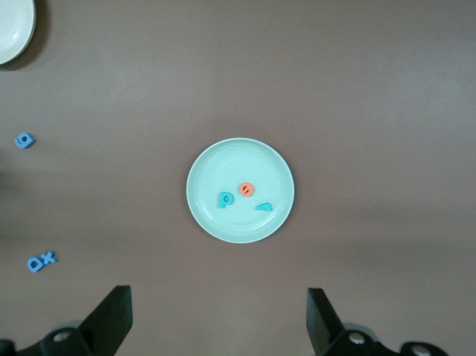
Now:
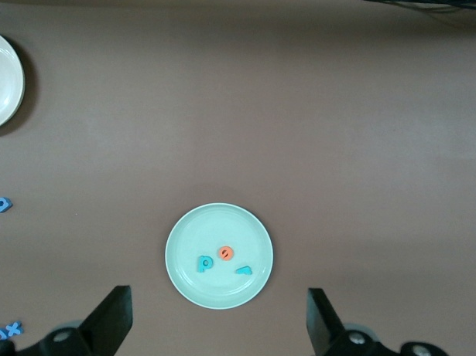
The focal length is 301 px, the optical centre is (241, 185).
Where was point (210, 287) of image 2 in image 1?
[230, 223]
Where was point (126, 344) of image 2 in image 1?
[151, 275]
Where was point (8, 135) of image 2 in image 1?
[24, 68]
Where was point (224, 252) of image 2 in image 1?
[244, 188]
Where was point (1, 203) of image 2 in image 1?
[24, 138]
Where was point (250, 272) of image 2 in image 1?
[270, 209]
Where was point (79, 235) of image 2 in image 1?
[101, 171]
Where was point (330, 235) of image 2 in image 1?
[353, 172]
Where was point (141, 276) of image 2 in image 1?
[163, 211]
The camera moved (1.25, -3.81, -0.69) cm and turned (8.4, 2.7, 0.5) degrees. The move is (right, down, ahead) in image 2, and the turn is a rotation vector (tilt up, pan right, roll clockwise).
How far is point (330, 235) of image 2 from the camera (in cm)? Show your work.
Match in image 1: (353, 172)
Lens distortion: small
Without the rotation = (353, 172) rotated by (-8.4, -2.7, -0.5) degrees = (338, 215)
Disparity in y = 215 - 235 = -20 px
Pixels from centre = 215 - 185 = 30 px
Depth = (focal length * move down - pixels from centre * move ahead) / disparity = (301 * (-3.81) - 30 * (-0.69)) / (-20) = (-1146.81 - (-20.7)) / (-20) = -1126.11 / (-20) = 56.3 cm
